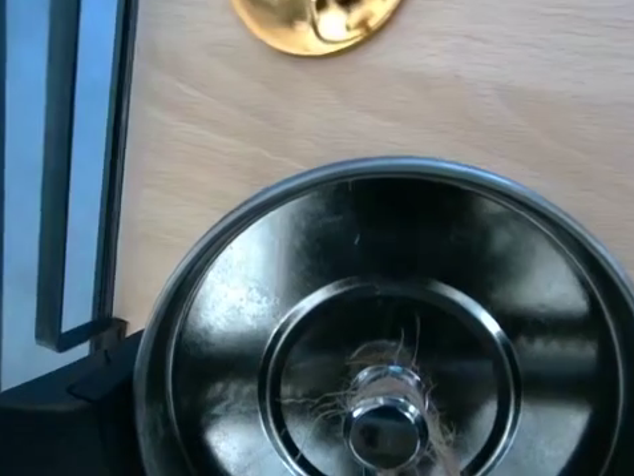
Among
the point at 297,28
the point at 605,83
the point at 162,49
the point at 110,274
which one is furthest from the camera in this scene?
the point at 110,274

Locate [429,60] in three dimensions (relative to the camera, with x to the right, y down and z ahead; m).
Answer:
(0.037, -0.058, 0.139)

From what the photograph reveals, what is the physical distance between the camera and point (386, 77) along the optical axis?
145mm

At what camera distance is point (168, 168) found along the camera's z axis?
0.578 feet

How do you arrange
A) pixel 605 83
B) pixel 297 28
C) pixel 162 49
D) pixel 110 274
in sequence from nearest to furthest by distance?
pixel 605 83 < pixel 297 28 < pixel 162 49 < pixel 110 274

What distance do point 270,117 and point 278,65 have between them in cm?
1.8

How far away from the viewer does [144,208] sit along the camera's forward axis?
18.3 centimetres

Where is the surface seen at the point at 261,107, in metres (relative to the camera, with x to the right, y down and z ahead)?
(-0.020, -0.048, 0.160)

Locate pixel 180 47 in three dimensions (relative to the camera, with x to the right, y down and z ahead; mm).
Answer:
(-52, -72, 166)

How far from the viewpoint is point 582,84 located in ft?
0.413

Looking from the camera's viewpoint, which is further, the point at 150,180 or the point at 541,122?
the point at 150,180

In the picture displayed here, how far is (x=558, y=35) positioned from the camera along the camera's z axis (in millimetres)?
126

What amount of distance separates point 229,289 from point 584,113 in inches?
4.75

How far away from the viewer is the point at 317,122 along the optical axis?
6.10 inches

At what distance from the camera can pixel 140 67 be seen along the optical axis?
172 mm

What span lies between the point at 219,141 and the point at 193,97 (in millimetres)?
20

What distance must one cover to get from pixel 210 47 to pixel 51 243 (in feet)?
0.314

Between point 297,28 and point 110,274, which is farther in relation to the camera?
point 110,274

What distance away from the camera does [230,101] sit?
0.537ft

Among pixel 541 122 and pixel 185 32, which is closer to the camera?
pixel 541 122

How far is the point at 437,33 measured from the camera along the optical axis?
0.451 ft

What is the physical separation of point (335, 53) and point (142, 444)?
0.130 metres

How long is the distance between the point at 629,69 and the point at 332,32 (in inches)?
3.59
